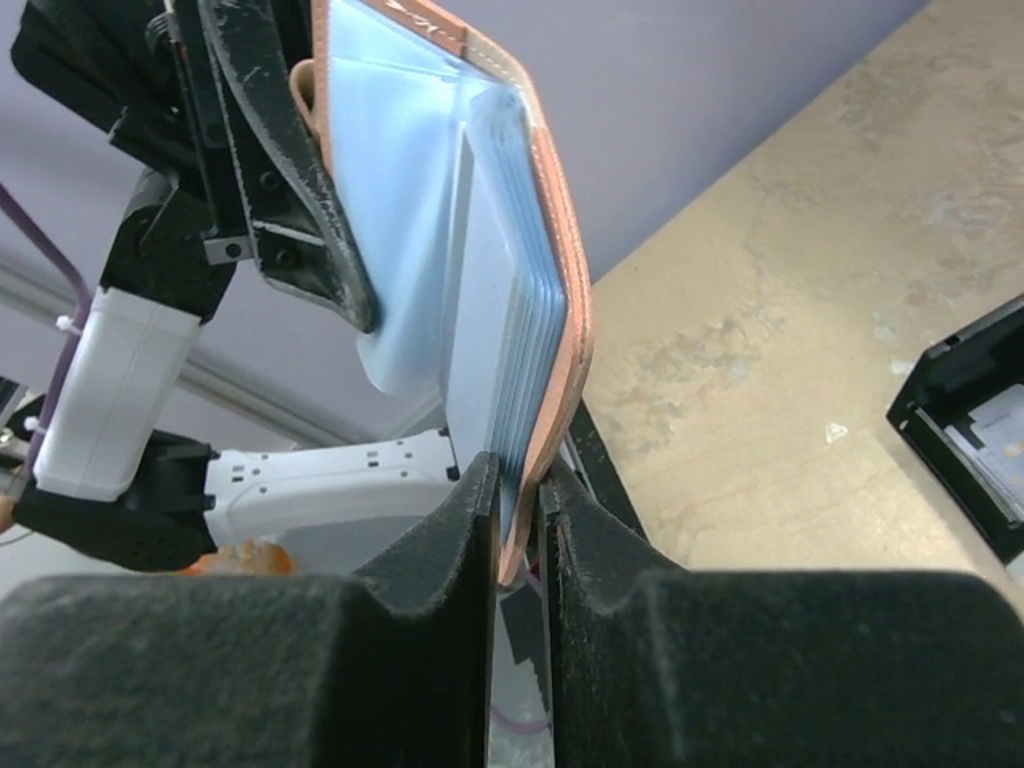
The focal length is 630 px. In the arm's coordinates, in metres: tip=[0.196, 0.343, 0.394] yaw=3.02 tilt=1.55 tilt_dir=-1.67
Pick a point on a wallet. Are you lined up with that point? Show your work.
Wallet: at (424, 119)
Spot straight below the gripper: (517, 459)
Gap right in the picture ≈ 0.011 m (measured parallel to the ground, though from here the point appears left of the landing spot)
Gap up in the picture ≈ 0.070 m
Picture right, in the arm's axes = (cos(yaw), sin(yaw)) = (cos(3.02), sin(3.02)) = (-0.993, 0.121)
Picture up, in the arm's axes = (-sin(yaw), cos(yaw)) = (-0.121, -0.993)
Move = gap right * picture right + gap up * picture up = 0.011 * (-0.993, 0.121) + 0.070 * (-0.121, -0.993) = (-0.019, -0.068) m
New position = tip + move = (0.196, 0.343) + (-0.019, -0.068) = (0.177, 0.275) m
Length of the move = sqrt((-0.019)^2 + (-0.068)^2) = 0.071 m
Lined up (within 0.02 m)? 0.071 >= 0.02, so no
